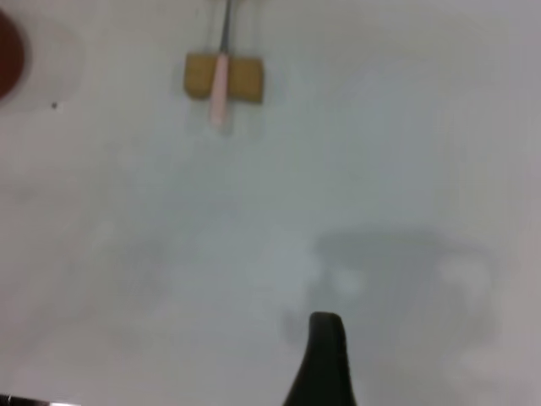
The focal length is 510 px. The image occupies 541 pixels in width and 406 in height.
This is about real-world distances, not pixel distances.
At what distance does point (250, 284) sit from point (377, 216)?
4.61 inches

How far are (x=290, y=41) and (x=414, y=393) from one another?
306 mm

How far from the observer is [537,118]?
42.8 centimetres

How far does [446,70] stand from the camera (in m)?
0.437

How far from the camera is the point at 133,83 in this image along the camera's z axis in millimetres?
445

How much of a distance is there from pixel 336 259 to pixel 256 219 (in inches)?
2.85

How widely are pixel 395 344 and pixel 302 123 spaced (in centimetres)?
19.5

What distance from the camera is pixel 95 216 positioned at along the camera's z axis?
0.429 m

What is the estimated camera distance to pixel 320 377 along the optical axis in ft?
0.308

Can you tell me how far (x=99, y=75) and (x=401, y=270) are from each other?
0.302m

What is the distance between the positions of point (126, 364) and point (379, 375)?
0.199m

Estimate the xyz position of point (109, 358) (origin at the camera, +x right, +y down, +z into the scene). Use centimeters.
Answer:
(-12.5, 12.0, 41.3)

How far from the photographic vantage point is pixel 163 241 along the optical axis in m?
0.424

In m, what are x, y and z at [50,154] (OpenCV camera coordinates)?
(-0.182, -0.045, 0.438)

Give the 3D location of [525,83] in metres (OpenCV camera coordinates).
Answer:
(0.216, -0.104, 0.433)

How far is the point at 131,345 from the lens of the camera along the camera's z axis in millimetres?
414

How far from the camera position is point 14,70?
0.440 meters

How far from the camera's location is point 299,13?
1.471ft
